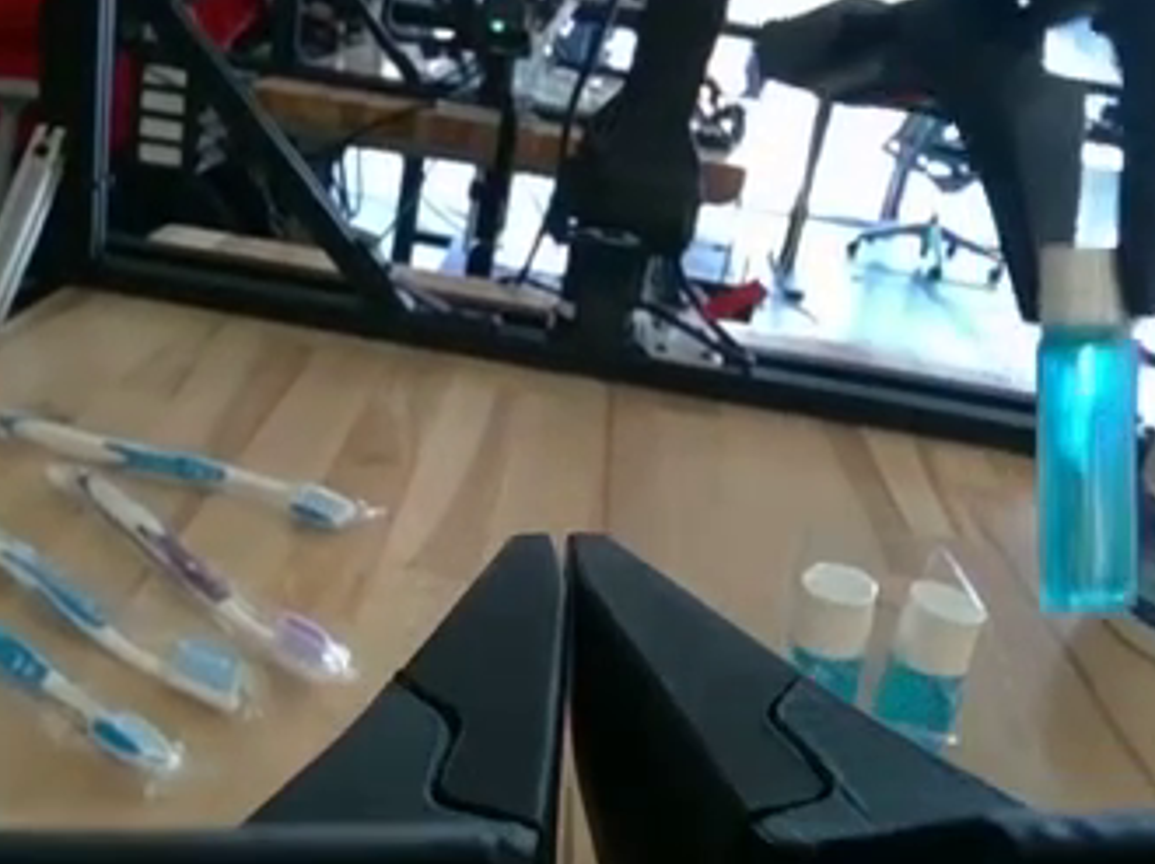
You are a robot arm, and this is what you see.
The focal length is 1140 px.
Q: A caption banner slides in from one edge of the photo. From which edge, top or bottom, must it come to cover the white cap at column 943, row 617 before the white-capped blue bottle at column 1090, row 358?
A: bottom
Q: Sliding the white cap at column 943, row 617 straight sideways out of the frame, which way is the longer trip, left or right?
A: left
